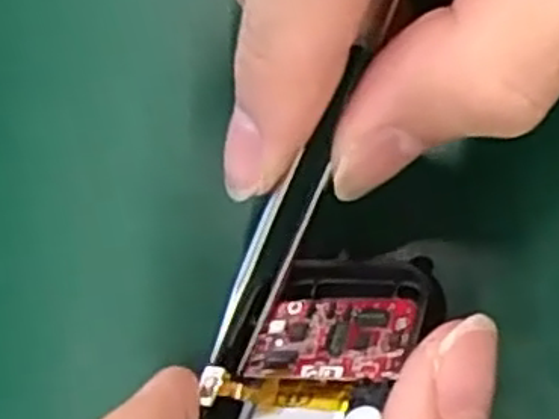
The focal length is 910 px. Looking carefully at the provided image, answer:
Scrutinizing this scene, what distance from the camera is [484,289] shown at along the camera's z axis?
157 millimetres

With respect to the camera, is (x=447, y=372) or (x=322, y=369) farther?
(x=322, y=369)

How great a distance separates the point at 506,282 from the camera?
158mm

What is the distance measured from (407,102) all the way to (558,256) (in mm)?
48

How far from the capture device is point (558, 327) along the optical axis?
0.510 ft

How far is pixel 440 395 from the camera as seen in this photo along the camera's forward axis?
120mm

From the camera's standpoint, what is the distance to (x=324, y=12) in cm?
12.3

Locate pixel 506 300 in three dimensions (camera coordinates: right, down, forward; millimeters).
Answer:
(40, 16, 157)

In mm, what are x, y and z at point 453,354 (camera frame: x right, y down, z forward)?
(24, 20, 122)

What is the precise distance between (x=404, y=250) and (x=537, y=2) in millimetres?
52

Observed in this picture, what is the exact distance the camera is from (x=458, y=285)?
6.21 inches

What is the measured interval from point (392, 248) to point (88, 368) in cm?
12.7

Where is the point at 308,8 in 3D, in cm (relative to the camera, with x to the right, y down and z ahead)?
(0.4, -2.7, 12.3)

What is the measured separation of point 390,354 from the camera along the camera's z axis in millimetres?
138

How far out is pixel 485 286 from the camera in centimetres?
15.7

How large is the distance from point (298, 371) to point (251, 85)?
0.150ft

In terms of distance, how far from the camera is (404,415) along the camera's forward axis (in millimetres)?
119
